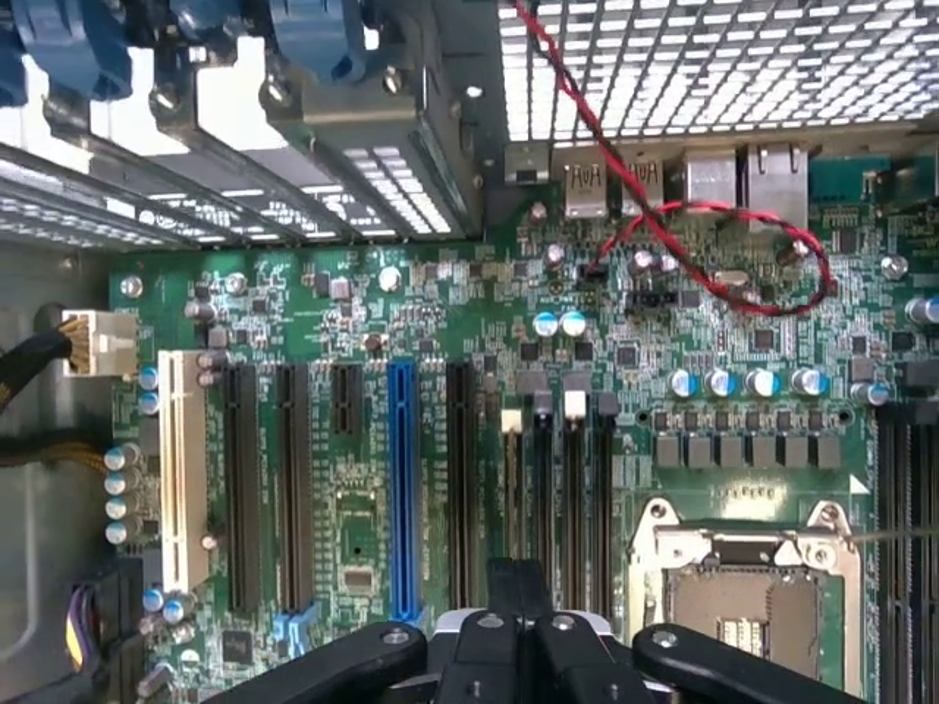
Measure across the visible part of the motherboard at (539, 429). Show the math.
Actual span ≈ 27.8 cm
Edge pixels: (115, 429), (889, 429)
Span in pixels = 889 - 115 = 774 px
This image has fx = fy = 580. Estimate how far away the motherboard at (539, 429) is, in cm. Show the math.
Depth = focal length · actual span / span in pixels = 580 · 27.8 / 774 = 20.8 cm
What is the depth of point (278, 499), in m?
0.21
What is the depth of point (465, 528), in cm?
20.0
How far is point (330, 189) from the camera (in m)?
0.15
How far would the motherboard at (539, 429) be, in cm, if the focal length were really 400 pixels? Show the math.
Depth = focal length · actual span / span in pixels = 400 · 27.8 / 774 = 14.4 cm
